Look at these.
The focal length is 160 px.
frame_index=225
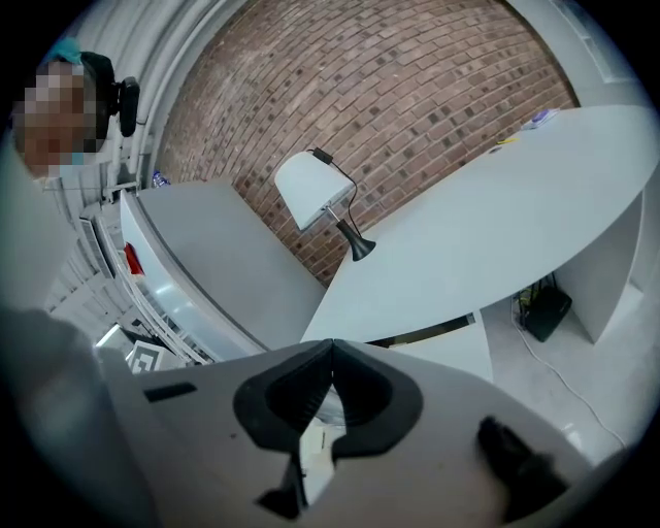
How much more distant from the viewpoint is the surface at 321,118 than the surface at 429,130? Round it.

8cm

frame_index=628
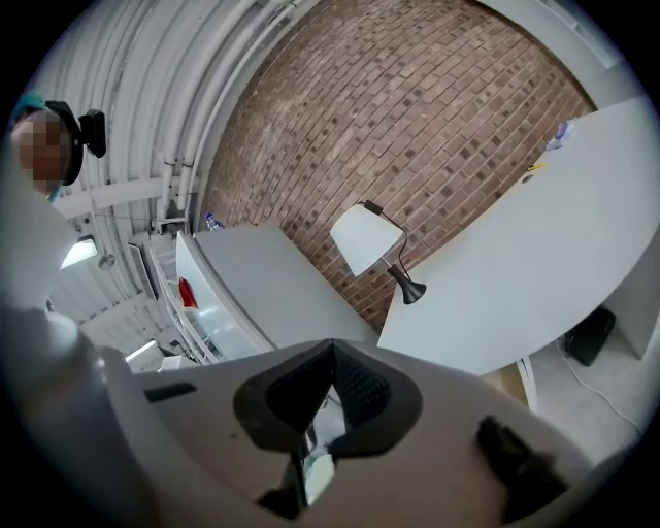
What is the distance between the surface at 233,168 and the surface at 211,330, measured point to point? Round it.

123cm

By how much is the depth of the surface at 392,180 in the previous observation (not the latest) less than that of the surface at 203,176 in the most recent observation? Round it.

62cm

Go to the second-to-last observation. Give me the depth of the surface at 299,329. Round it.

64cm

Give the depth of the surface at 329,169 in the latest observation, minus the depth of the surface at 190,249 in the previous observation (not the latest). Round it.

33cm

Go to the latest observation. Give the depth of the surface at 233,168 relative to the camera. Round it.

106cm

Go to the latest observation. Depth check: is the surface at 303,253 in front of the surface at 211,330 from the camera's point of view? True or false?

False

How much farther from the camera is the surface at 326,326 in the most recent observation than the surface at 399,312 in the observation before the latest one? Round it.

47cm

